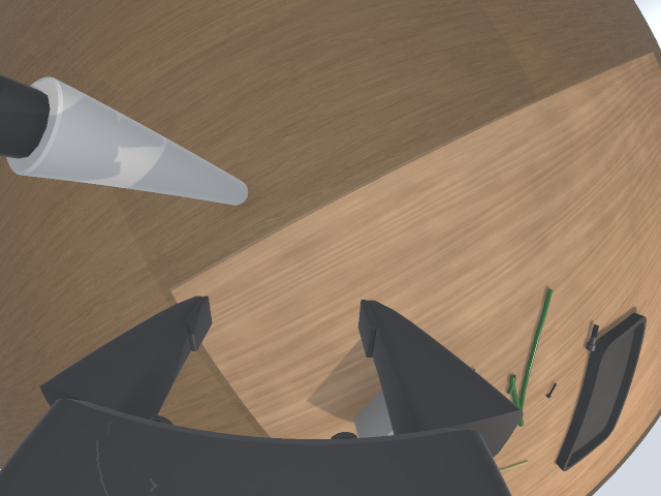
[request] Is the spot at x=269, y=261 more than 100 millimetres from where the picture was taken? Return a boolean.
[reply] True
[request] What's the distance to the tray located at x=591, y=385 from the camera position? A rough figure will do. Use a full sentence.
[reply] The distance from the camera to the tray located at x=591, y=385 is 218 millimetres.
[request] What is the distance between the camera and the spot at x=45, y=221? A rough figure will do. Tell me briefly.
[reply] The spot at x=45, y=221 is at a depth of 880 millimetres.
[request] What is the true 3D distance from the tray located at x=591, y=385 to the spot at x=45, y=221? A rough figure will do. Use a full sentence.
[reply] A straight line from the tray located at x=591, y=385 to the spot at x=45, y=221 would be 1772 millimetres long.
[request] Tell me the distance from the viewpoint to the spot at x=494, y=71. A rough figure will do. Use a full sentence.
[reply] From where the picture was taken, the spot at x=494, y=71 is about 1006 millimetres away.
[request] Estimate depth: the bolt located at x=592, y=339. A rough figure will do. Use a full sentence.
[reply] Measured from the camera, the bolt located at x=592, y=339 is 216 millimetres away.
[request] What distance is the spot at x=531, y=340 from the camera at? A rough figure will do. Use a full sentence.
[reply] From where the picture was taken, the spot at x=531, y=340 is about 213 millimetres away.
